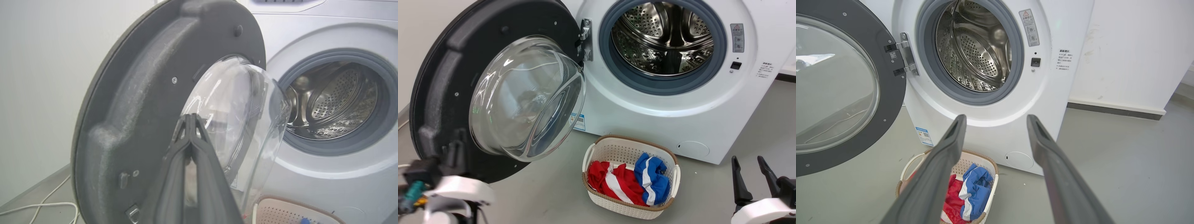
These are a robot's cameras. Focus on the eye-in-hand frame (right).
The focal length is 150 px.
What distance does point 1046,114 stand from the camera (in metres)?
0.448

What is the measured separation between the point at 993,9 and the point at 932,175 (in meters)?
0.392

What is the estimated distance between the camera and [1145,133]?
81.3 centimetres

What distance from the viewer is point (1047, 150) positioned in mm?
81

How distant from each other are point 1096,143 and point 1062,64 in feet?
2.046

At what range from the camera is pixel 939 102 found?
23.19 inches

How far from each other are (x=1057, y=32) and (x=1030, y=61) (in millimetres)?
92

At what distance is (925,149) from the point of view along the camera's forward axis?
786 mm

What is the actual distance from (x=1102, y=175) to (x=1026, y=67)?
585 mm

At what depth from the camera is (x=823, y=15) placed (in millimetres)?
314

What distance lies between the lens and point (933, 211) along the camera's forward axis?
6.2 centimetres

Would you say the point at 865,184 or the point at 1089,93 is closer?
the point at 865,184

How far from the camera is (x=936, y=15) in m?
0.441

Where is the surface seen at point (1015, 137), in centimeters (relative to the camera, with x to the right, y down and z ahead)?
(8.0, 9.6, 54.2)

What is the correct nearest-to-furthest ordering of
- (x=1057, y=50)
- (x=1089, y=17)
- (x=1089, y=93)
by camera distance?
1. (x=1089, y=17)
2. (x=1057, y=50)
3. (x=1089, y=93)

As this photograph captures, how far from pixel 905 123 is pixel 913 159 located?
53.0 cm

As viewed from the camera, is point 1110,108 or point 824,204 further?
point 1110,108

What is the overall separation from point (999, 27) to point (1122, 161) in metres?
0.845

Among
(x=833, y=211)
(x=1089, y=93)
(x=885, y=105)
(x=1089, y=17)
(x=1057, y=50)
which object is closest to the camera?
(x=1089, y=17)

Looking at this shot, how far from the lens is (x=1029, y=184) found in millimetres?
618

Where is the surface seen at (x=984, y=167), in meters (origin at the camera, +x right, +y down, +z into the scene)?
(-0.032, 0.210, 0.573)

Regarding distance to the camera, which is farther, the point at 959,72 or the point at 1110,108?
the point at 1110,108

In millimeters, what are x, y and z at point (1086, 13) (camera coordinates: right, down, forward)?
(183, -191, 294)
